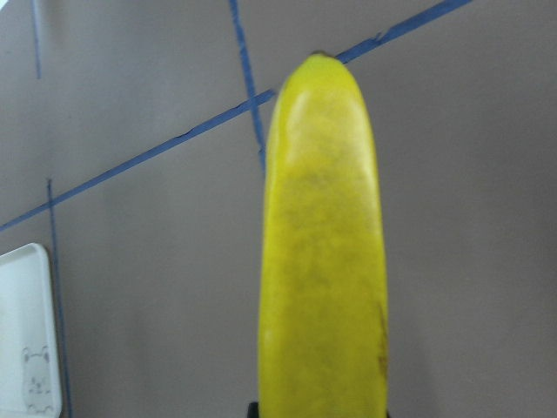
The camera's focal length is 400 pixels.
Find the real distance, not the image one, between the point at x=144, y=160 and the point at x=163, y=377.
~24.9 cm
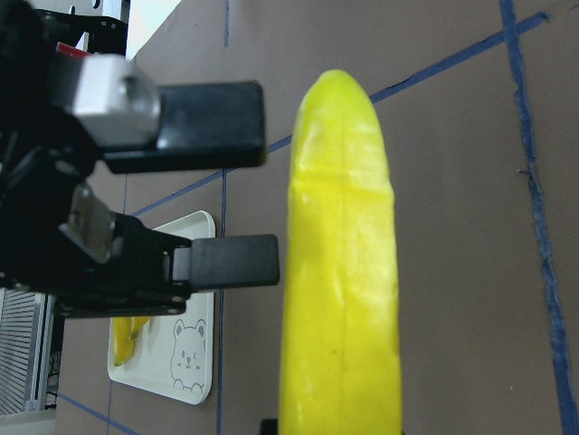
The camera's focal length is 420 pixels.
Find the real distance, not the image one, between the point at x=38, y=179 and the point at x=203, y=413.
~51.2 cm
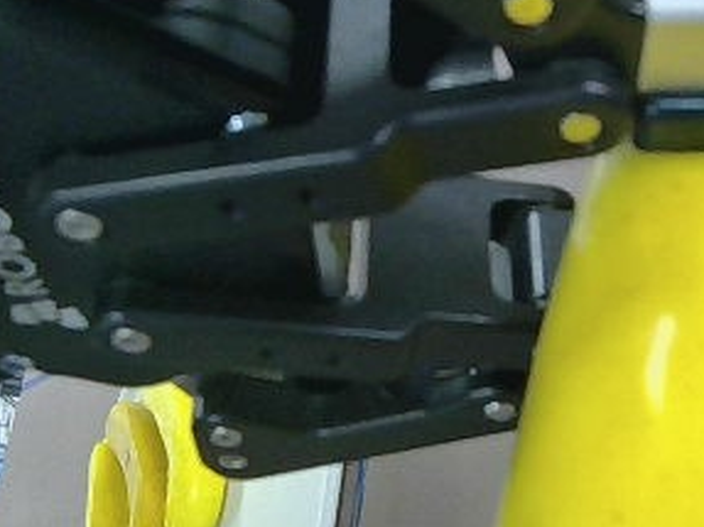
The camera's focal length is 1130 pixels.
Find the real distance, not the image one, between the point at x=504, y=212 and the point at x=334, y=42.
~5.7 cm
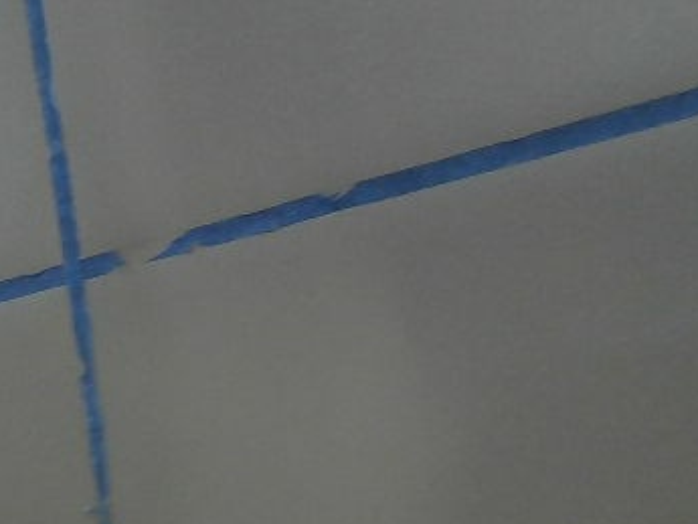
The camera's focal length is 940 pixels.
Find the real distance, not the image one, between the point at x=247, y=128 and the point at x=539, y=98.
~12.2 cm
